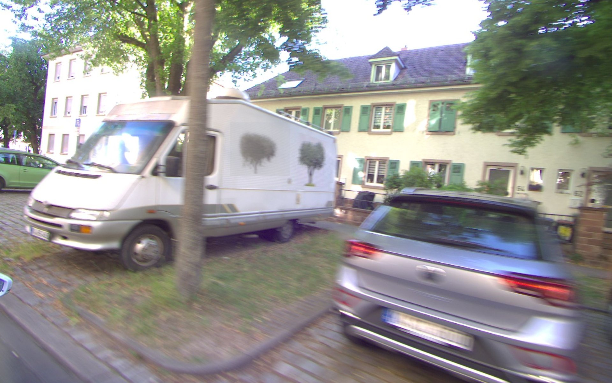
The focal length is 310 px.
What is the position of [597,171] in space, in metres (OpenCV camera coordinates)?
(11.00, -1.03, 11.91)

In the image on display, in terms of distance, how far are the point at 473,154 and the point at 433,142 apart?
1.83m

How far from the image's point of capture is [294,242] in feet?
24.6

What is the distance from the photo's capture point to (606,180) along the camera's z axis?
1055 cm

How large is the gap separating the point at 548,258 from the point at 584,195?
44.1ft

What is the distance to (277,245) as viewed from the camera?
705 cm

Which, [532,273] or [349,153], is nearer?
[532,273]

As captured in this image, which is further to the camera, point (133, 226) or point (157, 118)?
point (157, 118)

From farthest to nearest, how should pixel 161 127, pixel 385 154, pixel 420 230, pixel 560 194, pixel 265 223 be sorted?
pixel 385 154 → pixel 560 194 → pixel 265 223 → pixel 161 127 → pixel 420 230

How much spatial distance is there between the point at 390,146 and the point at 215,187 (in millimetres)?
12493

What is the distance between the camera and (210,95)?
333 centimetres

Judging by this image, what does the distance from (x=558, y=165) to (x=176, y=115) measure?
14.1 metres

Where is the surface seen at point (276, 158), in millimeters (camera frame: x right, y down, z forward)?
(-676, -858, 6815)

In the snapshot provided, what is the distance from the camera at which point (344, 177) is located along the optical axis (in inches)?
680

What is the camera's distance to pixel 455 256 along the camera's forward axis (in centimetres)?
212

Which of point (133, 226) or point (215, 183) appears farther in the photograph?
point (215, 183)

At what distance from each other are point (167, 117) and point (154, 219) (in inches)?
57.0

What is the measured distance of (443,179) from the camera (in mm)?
12124

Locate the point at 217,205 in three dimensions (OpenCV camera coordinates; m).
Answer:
(-1.51, 0.09, 5.27)

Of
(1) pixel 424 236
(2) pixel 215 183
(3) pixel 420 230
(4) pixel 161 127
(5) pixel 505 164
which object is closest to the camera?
(1) pixel 424 236

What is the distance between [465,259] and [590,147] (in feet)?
45.9

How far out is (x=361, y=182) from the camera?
16684mm

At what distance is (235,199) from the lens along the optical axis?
5691 mm
